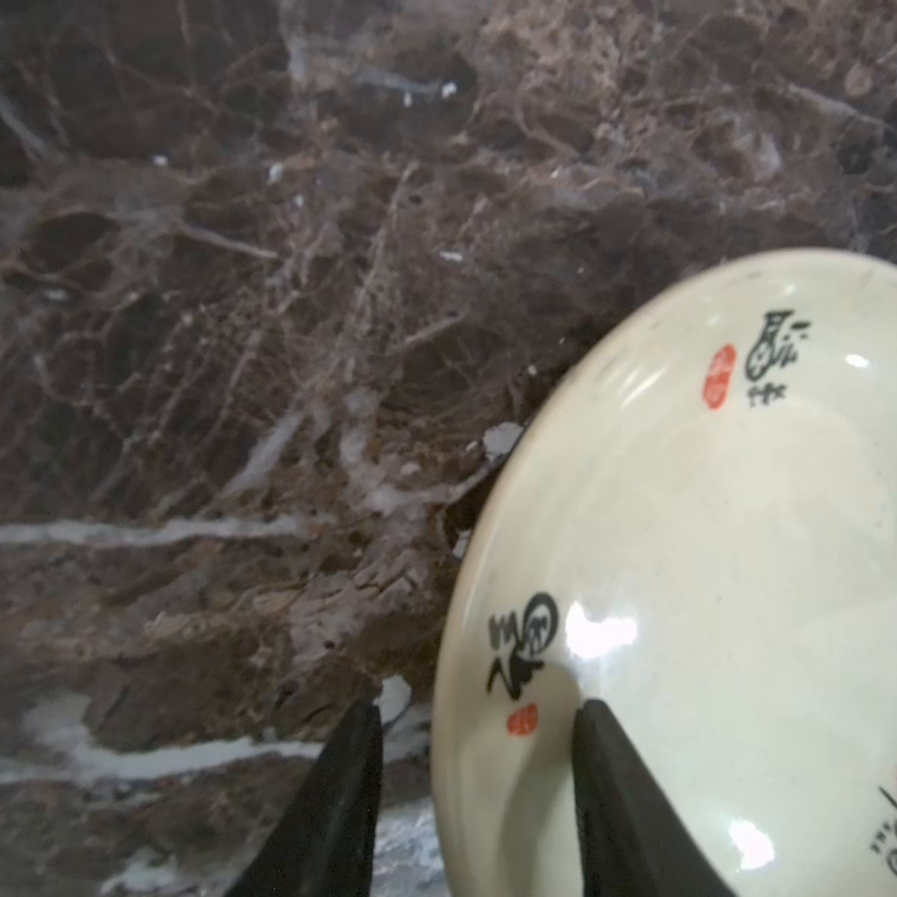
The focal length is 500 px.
The depth at the plate at <767, 549> is 11.2 cm.
To be in line with the plate at <767, 549>, the fingertips should slide 6.6 cm right.
